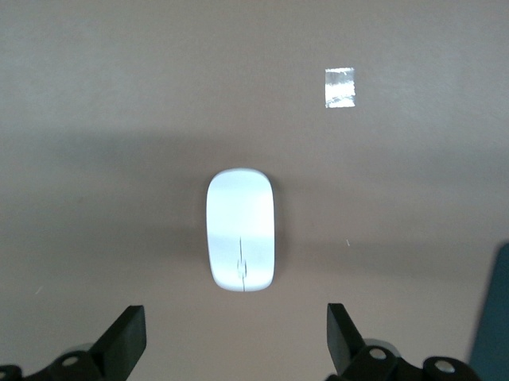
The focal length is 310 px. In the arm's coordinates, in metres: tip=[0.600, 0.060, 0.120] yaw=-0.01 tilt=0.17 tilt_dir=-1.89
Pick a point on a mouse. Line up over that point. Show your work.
Mouse: pixel (240, 228)
Spot straight below the gripper: (251, 232)
Gap right in the picture ≈ -0.010 m
Gap up in the picture ≈ 0.004 m
Picture right, in the arm's axes = (cos(yaw), sin(yaw)) = (cos(-0.01), sin(-0.01)) = (1.000, -0.010)
Picture up, in the arm's axes = (-sin(yaw), cos(yaw)) = (0.010, 1.000)
Move = gap right * picture right + gap up * picture up = -0.010 * (1.000, -0.010) + 0.004 * (0.010, 1.000) = (-0.010, 0.004) m
Target = tip + move = (0.600, 0.060) + (-0.010, 0.004) = (0.590, 0.064) m
Distance to move = sqrt((-0.010)^2 + 0.004^2) = 0.011 m
Lined up to begin with (within 0.02 m)? 0.011 < 0.02, so yes
